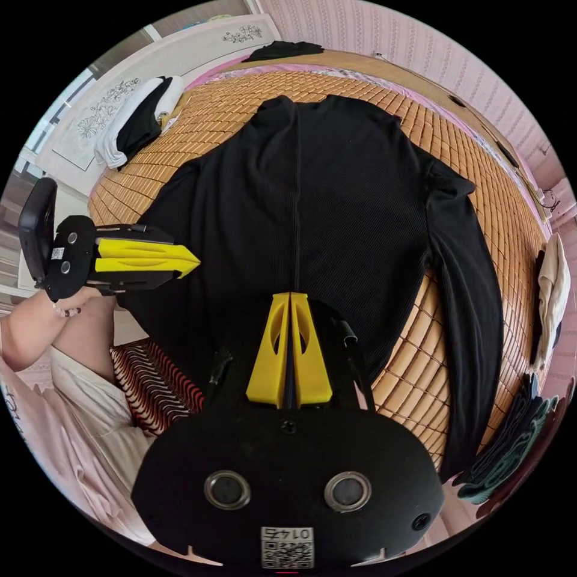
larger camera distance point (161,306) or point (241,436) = point (161,306)
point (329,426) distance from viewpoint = 4.3 cm
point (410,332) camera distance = 16.1 cm
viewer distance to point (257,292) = 17.2 cm
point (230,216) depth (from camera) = 18.5 cm
